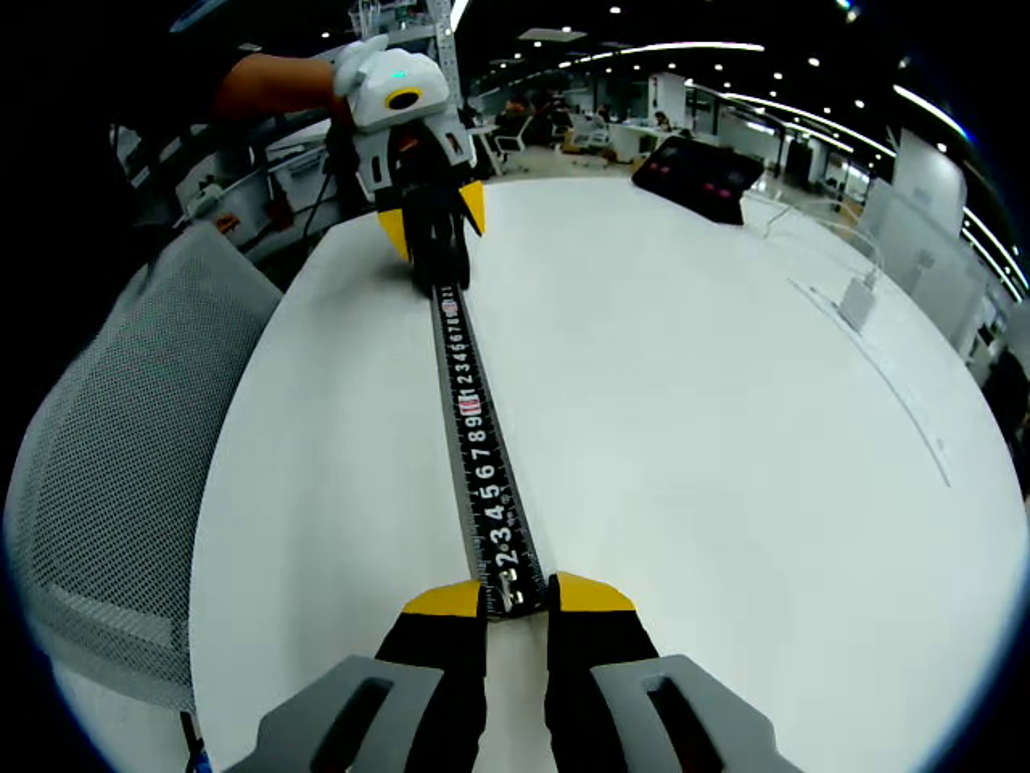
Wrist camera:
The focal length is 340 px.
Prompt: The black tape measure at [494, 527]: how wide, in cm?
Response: approximately 2.4 cm

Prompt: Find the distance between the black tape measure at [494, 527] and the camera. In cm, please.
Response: approximately 13.0 cm

